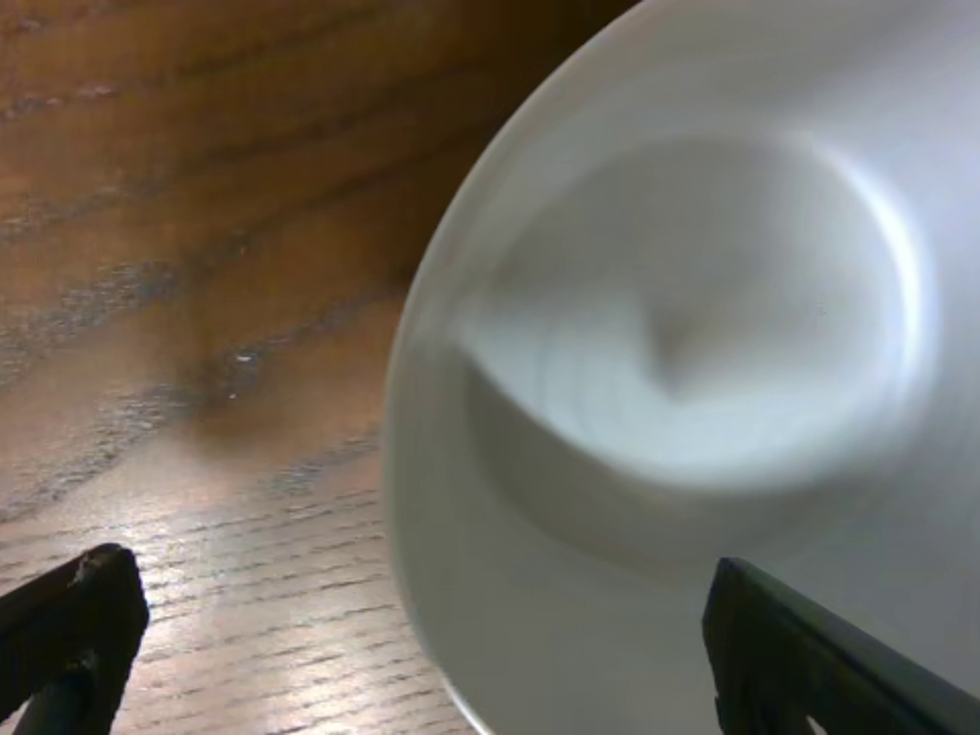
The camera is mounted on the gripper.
### How far are the gripper fingertips from the white bowl at (x=748, y=307)?
around 0.085 m

